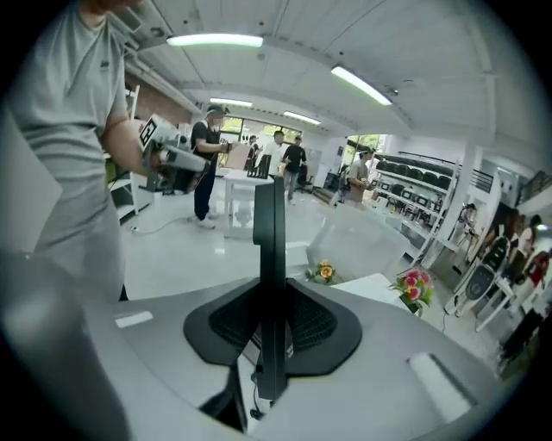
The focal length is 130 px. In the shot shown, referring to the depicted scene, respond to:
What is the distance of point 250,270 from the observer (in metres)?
1.282

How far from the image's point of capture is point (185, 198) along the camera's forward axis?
2614 millimetres

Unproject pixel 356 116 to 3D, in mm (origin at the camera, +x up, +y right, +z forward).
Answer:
(2869, 2333, 2879)

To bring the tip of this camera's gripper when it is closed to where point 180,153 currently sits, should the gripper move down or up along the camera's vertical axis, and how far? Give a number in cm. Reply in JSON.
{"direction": "up", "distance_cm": 16.4}

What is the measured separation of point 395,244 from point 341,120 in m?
4.549

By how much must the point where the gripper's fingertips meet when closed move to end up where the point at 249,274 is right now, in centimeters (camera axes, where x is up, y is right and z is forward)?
(-54.6, -26.2, 113.4)

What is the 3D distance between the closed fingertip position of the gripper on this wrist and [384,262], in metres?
0.645

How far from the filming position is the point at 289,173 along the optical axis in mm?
3131

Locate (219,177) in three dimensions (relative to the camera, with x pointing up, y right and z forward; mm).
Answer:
(1483, -2183, 4684)

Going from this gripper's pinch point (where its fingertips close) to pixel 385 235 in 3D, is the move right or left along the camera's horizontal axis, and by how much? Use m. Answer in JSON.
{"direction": "right", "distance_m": 0.530}

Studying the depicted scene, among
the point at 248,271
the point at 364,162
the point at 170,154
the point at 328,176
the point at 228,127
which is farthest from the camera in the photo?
the point at 328,176

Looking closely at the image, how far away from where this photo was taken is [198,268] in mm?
1156

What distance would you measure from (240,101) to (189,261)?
13.198ft

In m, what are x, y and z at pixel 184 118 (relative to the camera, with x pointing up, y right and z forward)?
(3.427, -3.244, 3.377)

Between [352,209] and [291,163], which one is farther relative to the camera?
[291,163]

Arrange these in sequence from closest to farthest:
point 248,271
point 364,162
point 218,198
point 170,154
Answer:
point 170,154 < point 248,271 < point 364,162 < point 218,198

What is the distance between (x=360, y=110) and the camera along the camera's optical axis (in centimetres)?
247.9

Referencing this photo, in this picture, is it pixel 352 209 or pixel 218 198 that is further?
pixel 218 198

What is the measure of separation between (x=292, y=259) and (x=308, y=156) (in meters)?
5.199

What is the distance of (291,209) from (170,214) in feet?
8.378

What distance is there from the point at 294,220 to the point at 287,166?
4.520 ft

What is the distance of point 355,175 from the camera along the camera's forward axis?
1866 mm

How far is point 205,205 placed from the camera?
181.8 centimetres

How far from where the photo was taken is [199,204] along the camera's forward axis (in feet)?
5.738

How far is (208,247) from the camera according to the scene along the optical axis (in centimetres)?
145.4

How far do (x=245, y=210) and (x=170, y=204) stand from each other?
159.2 centimetres

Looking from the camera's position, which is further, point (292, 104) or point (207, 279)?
point (292, 104)
